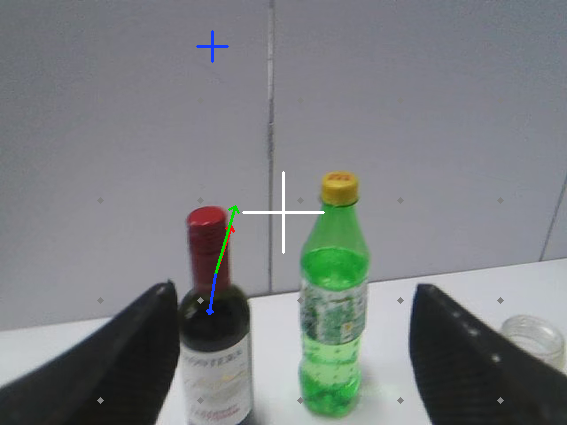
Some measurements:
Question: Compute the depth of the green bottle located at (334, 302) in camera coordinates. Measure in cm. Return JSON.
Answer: {"estimate_cm": 35.8}

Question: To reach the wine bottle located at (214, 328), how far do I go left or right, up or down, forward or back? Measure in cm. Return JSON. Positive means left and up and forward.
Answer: {"left_cm": 5.4, "up_cm": -12.5, "forward_cm": 16.0}

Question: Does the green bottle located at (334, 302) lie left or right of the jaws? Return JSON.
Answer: {"estimate": "right"}

